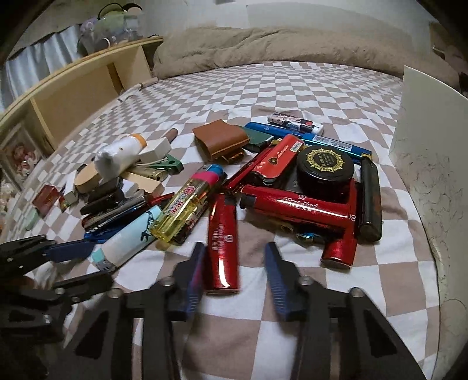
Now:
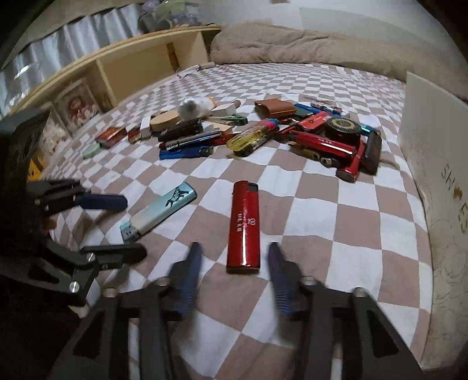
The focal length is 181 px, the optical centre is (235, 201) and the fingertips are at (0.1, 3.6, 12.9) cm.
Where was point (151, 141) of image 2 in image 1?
[78, 208]
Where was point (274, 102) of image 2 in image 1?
[217, 129]
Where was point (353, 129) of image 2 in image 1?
[342, 171]
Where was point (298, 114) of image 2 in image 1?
[253, 143]
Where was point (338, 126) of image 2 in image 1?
[319, 168]
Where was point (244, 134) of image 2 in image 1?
[170, 208]
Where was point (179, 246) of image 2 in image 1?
out of view
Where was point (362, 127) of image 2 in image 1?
[347, 151]
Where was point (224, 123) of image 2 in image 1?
[152, 177]
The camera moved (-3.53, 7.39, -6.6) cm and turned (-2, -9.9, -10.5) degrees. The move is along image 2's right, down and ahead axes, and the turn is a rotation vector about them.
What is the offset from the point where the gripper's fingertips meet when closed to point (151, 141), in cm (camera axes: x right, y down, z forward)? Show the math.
In image 1: (78, 208)
Lens distortion: too large to triangulate
Depth by eye: about 28.8 cm
Right of the camera: about -15.2 cm
Down from the camera: about -10.8 cm
From the fingertips = (right, down, depth) - fingertips = (-15.2, -10.8, 28.8) - (0.1, 3.6, 12.9) = (-15.3, -14.4, 15.9) cm
Is that point where the fingertips would close? no
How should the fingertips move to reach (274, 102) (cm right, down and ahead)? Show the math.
In image 1: (217, 129)
Lens distortion: too large to triangulate
Depth by eye: about 26.6 cm
Right of the camera: about 6.5 cm
Down from the camera: about -16.6 cm
From the fingertips = (right, down, depth) - fingertips = (6.5, -16.6, 26.6) - (0.1, 3.6, 12.9) = (6.4, -20.2, 13.7) cm
Is that point where the fingertips would close? no
